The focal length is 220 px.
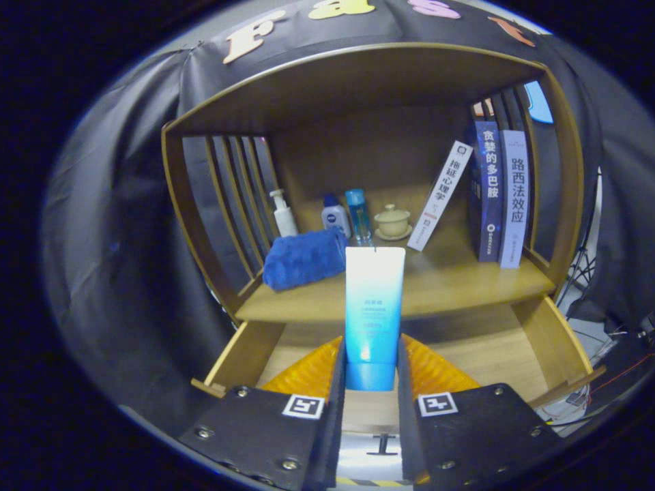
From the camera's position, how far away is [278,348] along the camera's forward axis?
1.348ft

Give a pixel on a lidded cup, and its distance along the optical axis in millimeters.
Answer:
[393, 221], 465 millimeters

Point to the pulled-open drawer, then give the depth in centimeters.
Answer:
(549, 341), 17.0 centimeters

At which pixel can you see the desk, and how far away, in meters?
[464, 283], 0.290 meters

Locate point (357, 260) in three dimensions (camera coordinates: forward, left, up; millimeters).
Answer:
(136, -18, -11)

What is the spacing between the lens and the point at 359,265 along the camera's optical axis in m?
0.135

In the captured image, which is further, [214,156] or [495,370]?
[214,156]

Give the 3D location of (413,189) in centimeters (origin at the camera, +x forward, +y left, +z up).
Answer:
(52.3, -21.2, 16.6)

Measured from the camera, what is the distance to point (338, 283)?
38.9 centimetres

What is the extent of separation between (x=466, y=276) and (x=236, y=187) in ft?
1.533

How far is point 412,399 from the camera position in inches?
2.33

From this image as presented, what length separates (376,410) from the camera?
23.1cm

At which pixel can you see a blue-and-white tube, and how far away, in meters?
(374, 314), 0.125 meters

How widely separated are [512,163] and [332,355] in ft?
1.101

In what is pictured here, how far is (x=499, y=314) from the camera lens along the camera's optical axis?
31.5 centimetres

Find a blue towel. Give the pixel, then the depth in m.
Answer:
(304, 259), 0.396 m

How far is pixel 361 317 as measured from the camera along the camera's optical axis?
0.413ft

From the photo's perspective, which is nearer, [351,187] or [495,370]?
[495,370]

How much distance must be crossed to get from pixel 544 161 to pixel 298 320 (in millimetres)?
836

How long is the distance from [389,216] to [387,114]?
302mm

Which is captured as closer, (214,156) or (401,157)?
(214,156)

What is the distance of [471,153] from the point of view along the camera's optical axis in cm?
31.0
